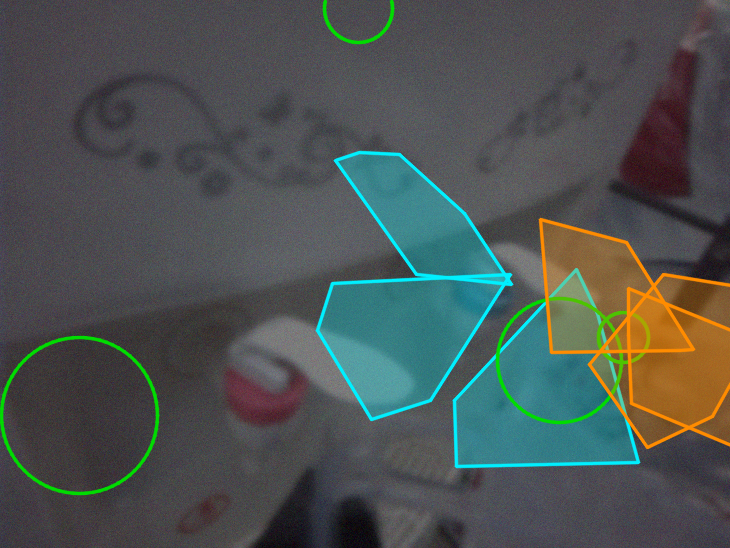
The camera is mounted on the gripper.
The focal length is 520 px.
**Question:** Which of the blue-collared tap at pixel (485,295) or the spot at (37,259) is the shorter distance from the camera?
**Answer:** the spot at (37,259)

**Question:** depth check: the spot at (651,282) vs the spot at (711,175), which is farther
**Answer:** the spot at (651,282)

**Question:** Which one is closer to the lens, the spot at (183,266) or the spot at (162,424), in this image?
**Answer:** the spot at (183,266)

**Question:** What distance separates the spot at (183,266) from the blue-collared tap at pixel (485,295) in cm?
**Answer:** about 13.2 centimetres

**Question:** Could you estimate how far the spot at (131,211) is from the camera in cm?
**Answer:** about 10.4 centimetres

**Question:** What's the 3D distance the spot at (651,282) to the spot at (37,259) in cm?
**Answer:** about 55.6 centimetres

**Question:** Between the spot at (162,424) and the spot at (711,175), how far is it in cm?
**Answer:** about 41.3 centimetres

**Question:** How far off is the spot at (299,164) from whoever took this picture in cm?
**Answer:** about 12.2 centimetres

